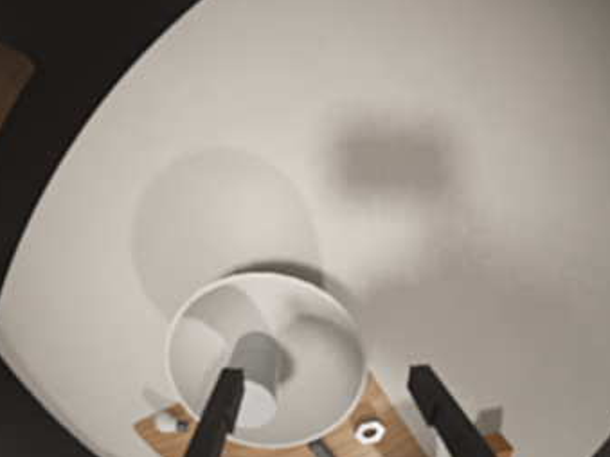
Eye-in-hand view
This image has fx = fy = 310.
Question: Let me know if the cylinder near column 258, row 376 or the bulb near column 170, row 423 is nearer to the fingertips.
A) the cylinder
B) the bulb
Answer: A)

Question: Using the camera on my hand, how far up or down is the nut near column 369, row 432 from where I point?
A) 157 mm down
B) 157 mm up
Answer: A)

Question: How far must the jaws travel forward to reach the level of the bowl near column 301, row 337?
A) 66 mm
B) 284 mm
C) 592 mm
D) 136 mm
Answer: D)

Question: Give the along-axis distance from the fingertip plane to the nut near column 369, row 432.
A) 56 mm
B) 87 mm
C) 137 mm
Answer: C)

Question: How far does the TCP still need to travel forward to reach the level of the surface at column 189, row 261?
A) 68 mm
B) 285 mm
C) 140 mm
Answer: C)

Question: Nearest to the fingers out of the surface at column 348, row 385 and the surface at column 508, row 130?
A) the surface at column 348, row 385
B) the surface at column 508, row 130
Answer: A)

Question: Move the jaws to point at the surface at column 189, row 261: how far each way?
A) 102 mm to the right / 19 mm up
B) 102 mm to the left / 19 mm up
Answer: B)

